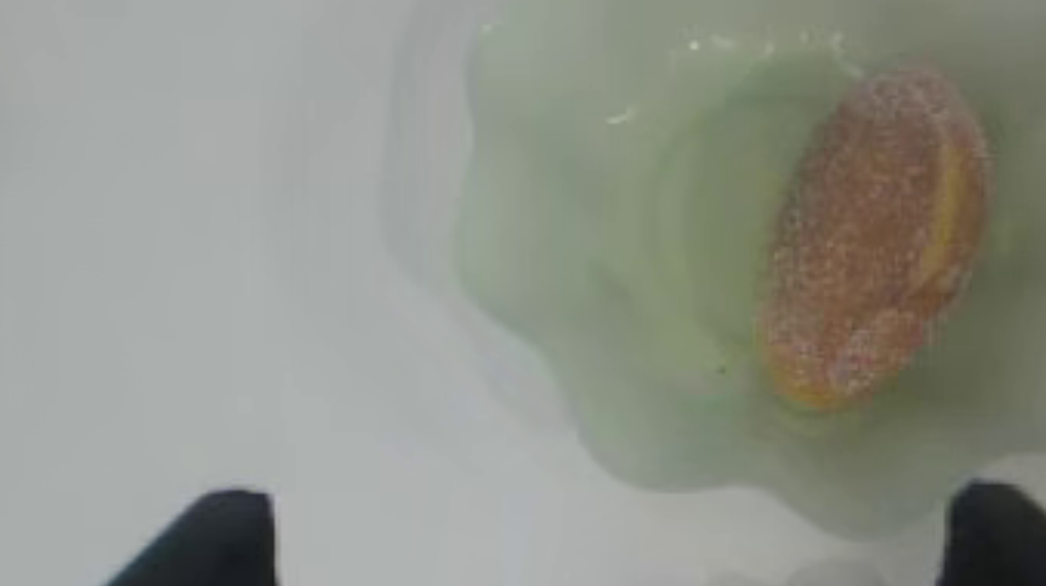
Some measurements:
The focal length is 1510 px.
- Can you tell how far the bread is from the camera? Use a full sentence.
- The bread appears at a camera distance of 0.448 metres.
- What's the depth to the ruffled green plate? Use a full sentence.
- By my estimate, the ruffled green plate is 0.519 metres from the camera.
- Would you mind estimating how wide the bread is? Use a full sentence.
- Edge to edge, the bread spans 0.057 metres.
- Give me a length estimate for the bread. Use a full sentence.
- The estimate for the length of the bread is 0.113 metres.
